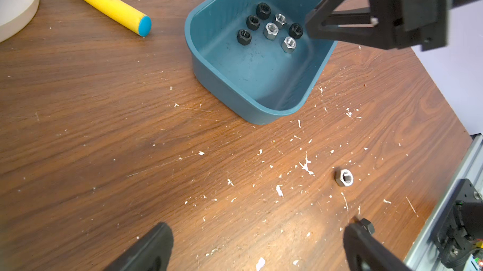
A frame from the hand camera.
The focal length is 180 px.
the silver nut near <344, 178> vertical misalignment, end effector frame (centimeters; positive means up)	-11.1
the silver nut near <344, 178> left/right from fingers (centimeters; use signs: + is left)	-14.1
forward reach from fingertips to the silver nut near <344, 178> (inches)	6.2
